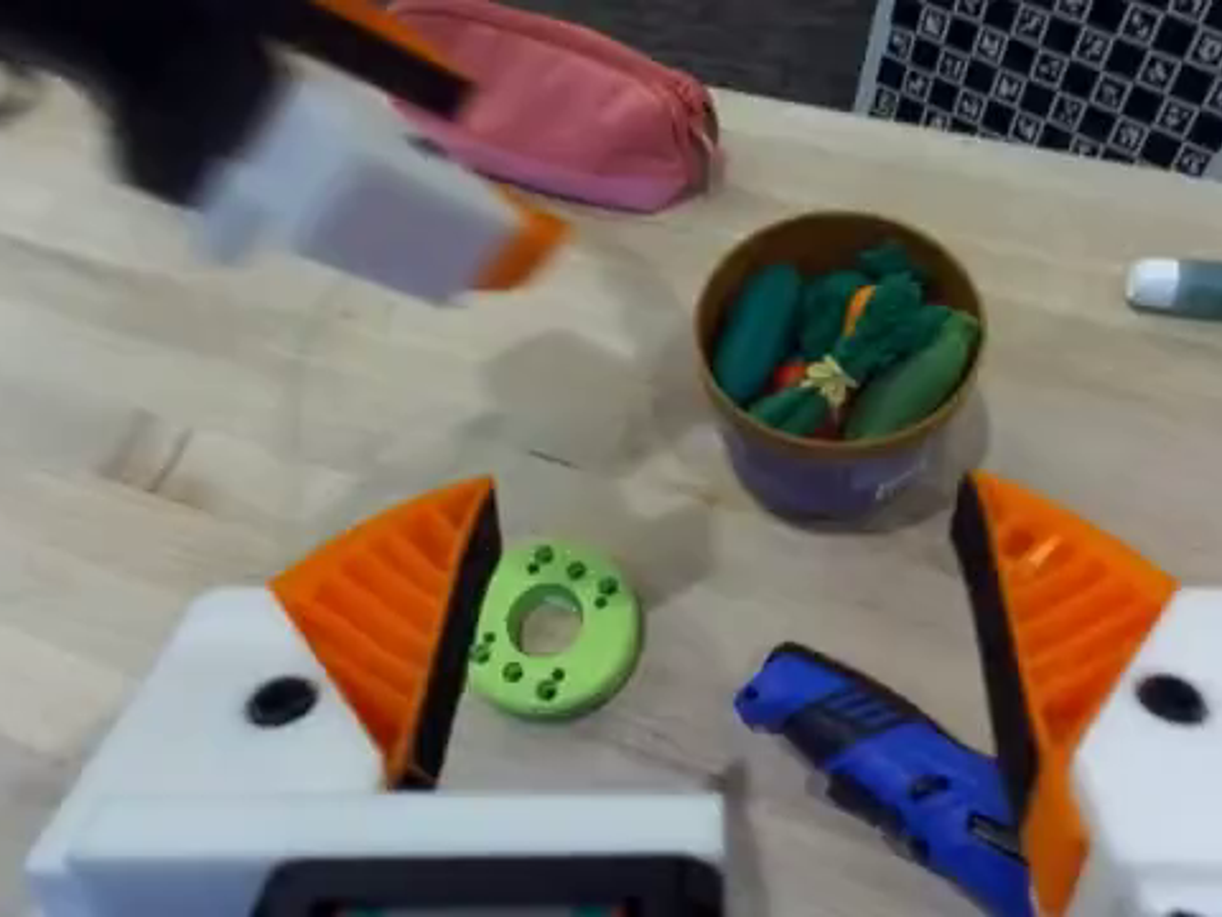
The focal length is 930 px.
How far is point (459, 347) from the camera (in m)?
0.575
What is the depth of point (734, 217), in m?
0.615
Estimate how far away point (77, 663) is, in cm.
48.5
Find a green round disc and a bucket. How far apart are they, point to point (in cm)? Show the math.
Green round disc: at (543, 686), depth ≈ 44.6 cm
Bucket: at (821, 480), depth ≈ 43.7 cm
Gap in the image plane ≈ 16.5 cm
Depth gap = 44.6 - 43.7 = 0.9 cm
Distance = √(gap in the image plane² + depth gap²) = √(16.5² + 0.9²) = 16.5 cm
